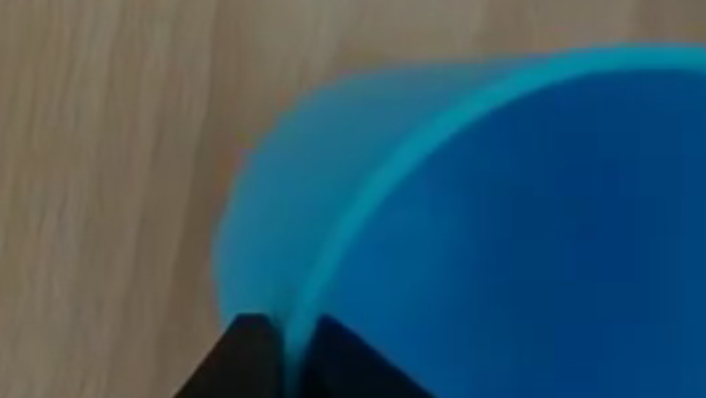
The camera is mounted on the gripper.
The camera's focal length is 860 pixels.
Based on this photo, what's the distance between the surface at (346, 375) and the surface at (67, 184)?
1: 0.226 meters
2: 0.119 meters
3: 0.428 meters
2: 0.119 meters
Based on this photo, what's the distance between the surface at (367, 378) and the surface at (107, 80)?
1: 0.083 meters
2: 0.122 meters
2: 0.122 meters
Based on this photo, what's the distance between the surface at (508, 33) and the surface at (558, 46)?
0.012 meters
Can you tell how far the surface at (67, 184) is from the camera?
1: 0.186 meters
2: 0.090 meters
1: 0.186 meters
